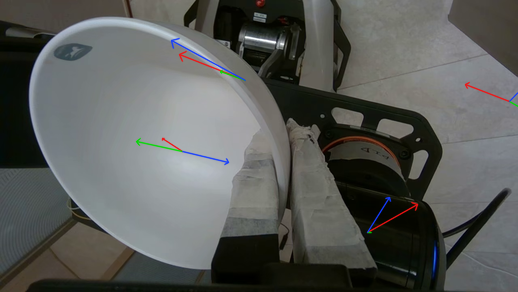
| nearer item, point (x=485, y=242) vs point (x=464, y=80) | point (x=464, y=80) |
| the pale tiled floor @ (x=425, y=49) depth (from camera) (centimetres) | 91.1 |
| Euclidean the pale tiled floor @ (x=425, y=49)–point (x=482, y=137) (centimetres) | 42.7 |
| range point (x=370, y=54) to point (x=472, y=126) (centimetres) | 48.4 |
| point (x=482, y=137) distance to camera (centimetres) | 100.3 |
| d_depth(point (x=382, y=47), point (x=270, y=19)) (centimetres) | 13.7 |
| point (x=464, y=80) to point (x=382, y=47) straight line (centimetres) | 31.3 |
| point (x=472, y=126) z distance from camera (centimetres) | 99.4 |
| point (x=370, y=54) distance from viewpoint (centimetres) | 98.2 |
